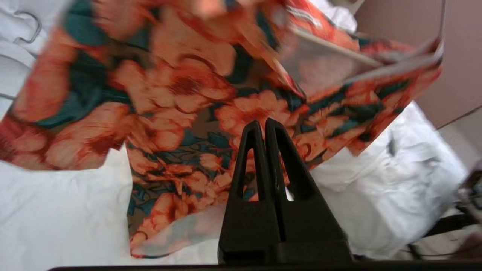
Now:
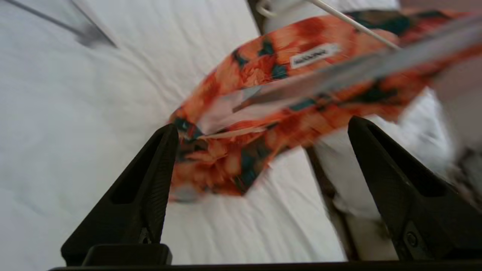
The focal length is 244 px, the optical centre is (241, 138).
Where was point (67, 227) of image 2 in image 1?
out of view
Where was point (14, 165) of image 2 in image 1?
out of view
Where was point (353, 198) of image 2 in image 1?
[363, 238]
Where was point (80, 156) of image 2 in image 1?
[50, 222]
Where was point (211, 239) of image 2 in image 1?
out of view
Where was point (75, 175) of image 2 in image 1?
[42, 241]
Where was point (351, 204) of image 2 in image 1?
[364, 246]
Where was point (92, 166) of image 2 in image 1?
[60, 230]
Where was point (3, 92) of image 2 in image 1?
out of view
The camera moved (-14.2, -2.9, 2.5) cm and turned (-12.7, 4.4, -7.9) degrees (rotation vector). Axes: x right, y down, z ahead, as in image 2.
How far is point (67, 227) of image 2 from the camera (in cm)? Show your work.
Same point in image 1: out of view, so can't triangulate
Depth: about 42.5 cm
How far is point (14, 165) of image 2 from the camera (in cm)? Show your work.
Same point in image 1: out of view, so can't triangulate
Depth: about 41.4 cm
